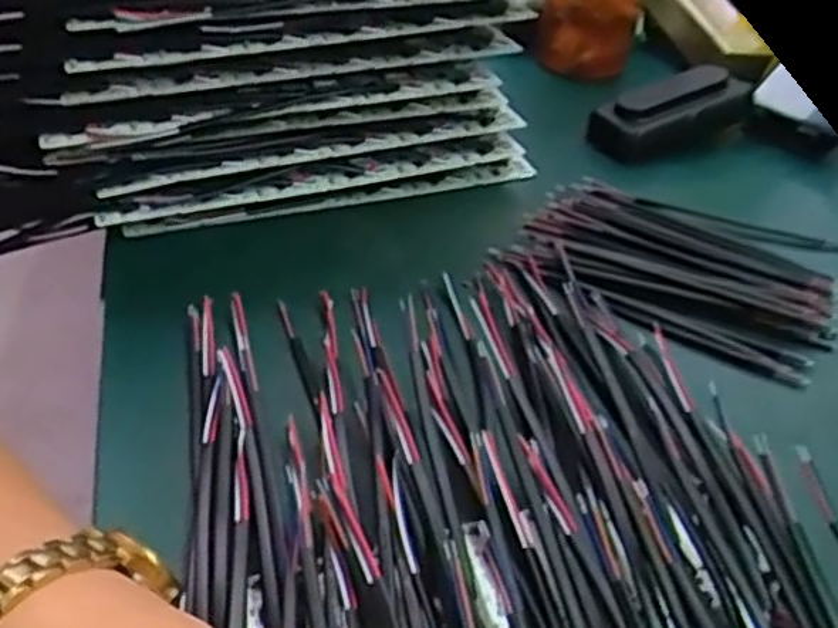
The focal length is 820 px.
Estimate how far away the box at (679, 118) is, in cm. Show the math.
Edges: (588, 142), (752, 85)
Real size ≈ 10.6 cm
Apparent size = √((752 - 588)² + (142 - 85)²) = 174 px
Distance = focal length × real size / apparent size = 820 × 10.6 / 174 = 50.0 cm
